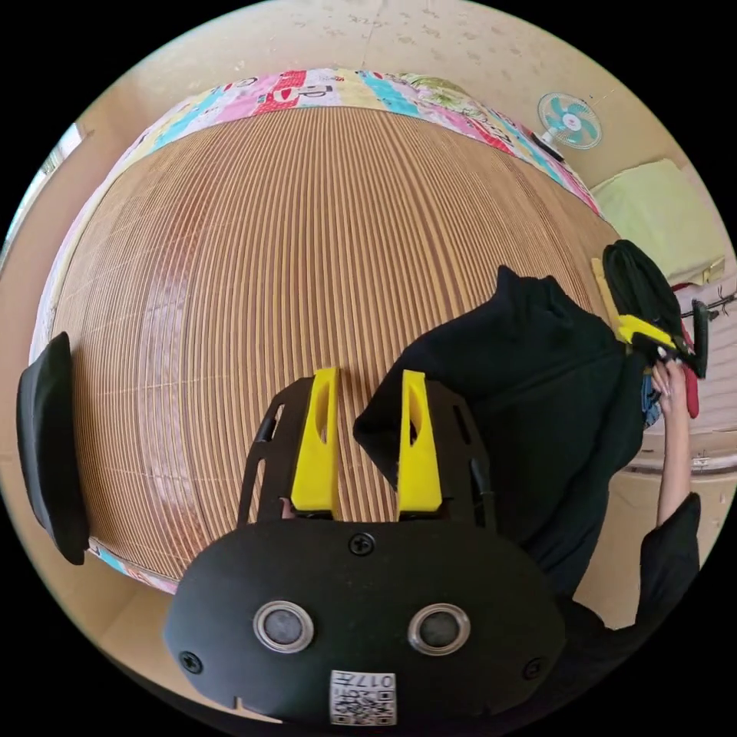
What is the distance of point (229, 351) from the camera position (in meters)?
0.23

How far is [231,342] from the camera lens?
23.2 centimetres
